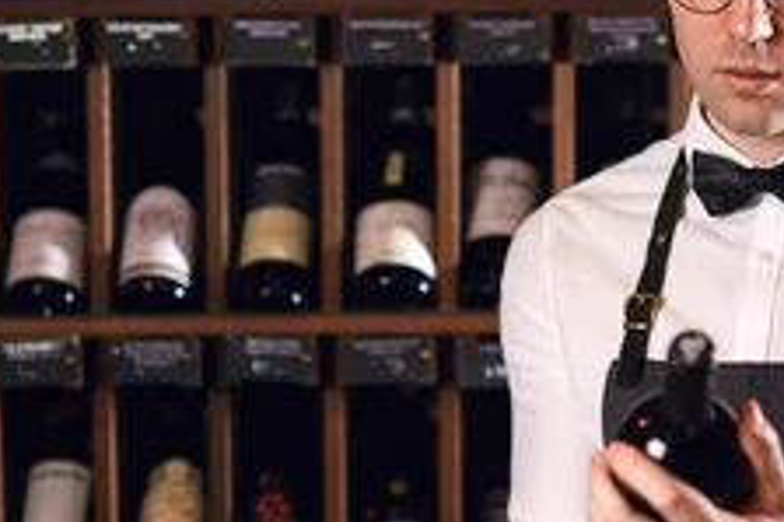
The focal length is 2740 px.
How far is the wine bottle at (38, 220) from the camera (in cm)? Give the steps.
Endpoints: (43, 101), (43, 314)
True size ≈ 23.4 cm
Size in the image = 314 - 101 = 213 px
Depth = focal length · true size / size in the image = 2740 · 23.4 / 213 = 301.0 cm
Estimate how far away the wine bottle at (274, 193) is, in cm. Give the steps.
Endpoints: (277, 78), (276, 311)
True size ≈ 25.7 cm
Size in the image = √((277 - 276)² + (311 - 78)²) = 233 px
Depth = focal length · true size / size in the image = 2740 · 25.7 / 233 = 302.2 cm
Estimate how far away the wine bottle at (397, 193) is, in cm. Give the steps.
Endpoints: (395, 78), (394, 310)
True size ≈ 25.7 cm
Size in the image = √((395 - 394)² + (310 - 78)²) = 232 px
Depth = focal length · true size / size in the image = 2740 · 25.7 / 232 = 303.5 cm
